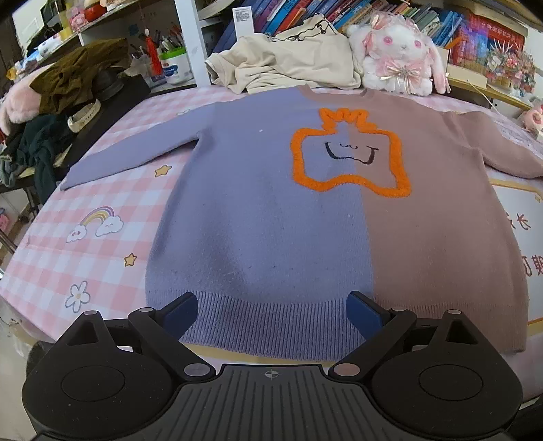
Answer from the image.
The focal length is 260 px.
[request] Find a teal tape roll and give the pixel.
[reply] No teal tape roll in view, so I can't say.
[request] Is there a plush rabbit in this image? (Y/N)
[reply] Y.
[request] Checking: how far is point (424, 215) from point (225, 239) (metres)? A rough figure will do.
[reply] It's about 0.19 metres.
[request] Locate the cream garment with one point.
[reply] (289, 62)
